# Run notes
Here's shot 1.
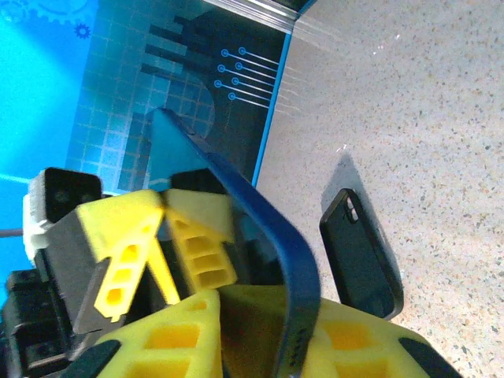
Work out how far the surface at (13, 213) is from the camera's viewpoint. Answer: about 596 mm
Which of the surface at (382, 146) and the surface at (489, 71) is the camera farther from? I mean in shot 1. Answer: the surface at (382, 146)
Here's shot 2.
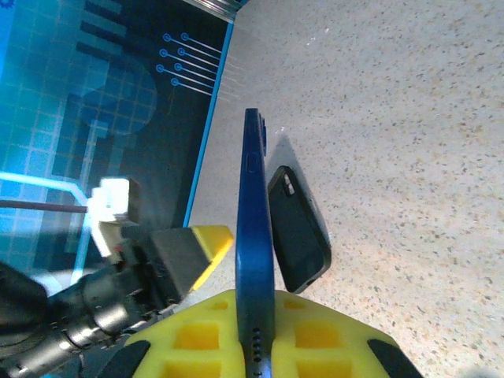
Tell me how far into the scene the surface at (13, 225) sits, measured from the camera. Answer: about 622 mm
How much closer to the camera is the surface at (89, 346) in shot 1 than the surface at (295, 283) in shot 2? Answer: 200 mm
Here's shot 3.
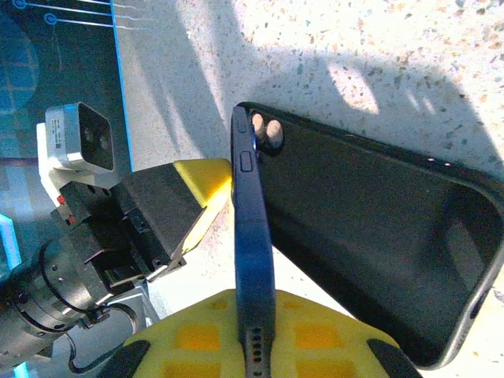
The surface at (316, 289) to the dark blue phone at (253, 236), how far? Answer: about 114 mm
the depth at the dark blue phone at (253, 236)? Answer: about 66 mm
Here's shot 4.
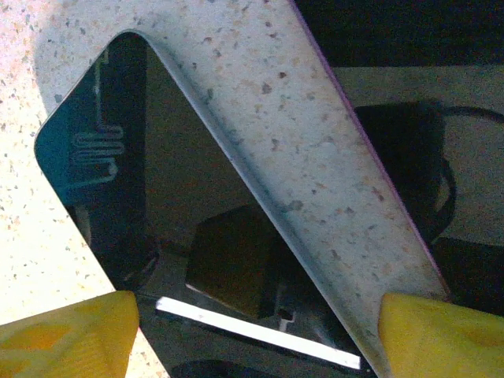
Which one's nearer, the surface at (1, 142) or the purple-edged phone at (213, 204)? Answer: the purple-edged phone at (213, 204)
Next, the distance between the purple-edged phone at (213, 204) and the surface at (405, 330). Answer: about 64 mm
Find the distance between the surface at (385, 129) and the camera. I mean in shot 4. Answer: about 81 mm
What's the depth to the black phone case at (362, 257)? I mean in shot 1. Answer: about 319 mm
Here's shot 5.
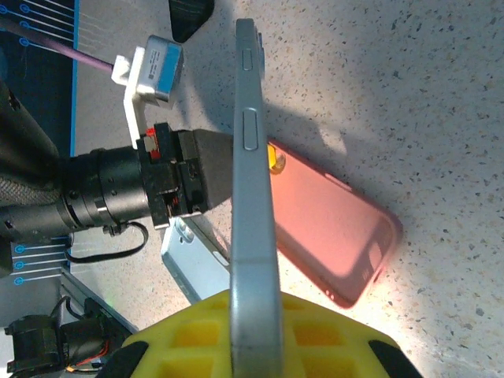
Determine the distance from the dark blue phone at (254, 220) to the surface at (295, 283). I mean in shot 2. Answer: about 294 mm
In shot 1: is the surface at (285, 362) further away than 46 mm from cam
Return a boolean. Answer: true
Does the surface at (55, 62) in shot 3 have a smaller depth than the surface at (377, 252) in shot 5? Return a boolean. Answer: false
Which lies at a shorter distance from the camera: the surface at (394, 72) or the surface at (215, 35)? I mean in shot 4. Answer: the surface at (394, 72)
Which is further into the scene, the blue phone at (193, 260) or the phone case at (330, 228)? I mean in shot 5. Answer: the blue phone
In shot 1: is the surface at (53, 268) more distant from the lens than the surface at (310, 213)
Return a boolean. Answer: false
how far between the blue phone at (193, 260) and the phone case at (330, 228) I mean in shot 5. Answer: about 180 mm
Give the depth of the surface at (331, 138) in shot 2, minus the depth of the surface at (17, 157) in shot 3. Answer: -180 mm
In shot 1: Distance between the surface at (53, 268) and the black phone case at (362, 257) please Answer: about 272 mm
